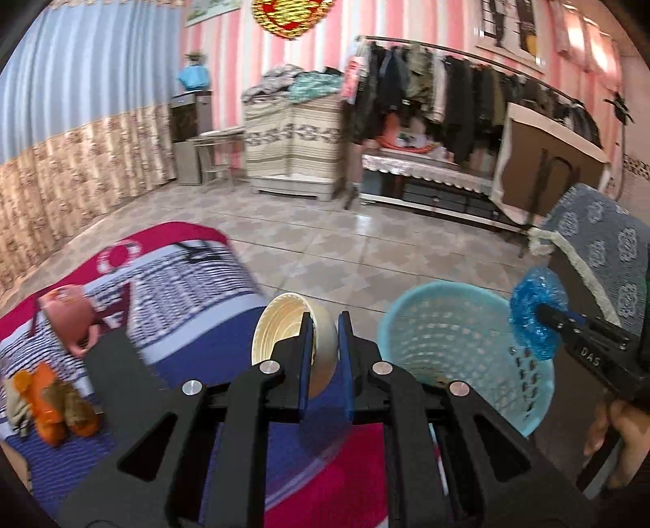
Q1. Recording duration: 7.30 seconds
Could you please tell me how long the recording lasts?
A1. The recording lasts 7.30 seconds.

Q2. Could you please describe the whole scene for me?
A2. A wide-angle view shows a room with a tiled floor, a rack of hanging clothes at the back and a long curtain on the left. In the foreground, black gripper jaws are by a cream-coloured round container, with a colourful bedspread on the left and a light blue plastic basket on the right. A second gripper on the right is near something blue and shiny, with part of a hand visible below it.

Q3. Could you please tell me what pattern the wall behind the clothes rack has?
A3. The wall has vertical pink and white stripes.

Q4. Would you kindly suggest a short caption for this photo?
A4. Gripper view of a bedroom

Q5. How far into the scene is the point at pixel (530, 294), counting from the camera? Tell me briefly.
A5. Roughly 185 mm from the viewpoint.

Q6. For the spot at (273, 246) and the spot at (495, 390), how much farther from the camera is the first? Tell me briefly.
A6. Close to 1071 mm.

